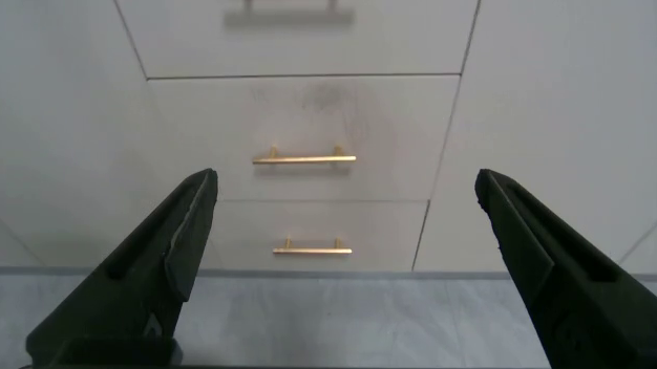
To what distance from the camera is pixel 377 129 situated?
518 millimetres

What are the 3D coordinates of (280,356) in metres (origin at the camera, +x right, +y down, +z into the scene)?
(-0.100, 0.359, 0.705)

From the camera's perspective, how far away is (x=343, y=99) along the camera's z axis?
0.482 meters

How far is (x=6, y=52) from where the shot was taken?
1.423 ft

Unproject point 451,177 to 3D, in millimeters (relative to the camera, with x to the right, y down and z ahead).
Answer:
(211, -12, 590)

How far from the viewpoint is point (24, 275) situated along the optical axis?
83.2cm

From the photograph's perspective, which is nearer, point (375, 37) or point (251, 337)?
point (375, 37)

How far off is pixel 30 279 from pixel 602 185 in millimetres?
1262

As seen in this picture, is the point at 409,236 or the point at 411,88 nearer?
the point at 411,88

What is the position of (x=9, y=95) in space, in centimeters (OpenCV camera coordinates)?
(-45.4, -12.7, 47.8)

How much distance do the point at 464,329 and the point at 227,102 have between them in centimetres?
65.2

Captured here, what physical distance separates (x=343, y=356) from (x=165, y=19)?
2.189 feet

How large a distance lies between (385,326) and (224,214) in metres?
0.414

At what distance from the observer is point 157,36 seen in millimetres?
419

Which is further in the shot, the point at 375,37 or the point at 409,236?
the point at 409,236

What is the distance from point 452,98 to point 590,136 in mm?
243

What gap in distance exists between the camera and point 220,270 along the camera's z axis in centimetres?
82.5

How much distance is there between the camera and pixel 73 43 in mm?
424

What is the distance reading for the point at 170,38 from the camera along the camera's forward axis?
0.421m

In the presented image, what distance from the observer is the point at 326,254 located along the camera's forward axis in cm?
75.3

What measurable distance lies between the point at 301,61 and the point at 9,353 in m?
0.869
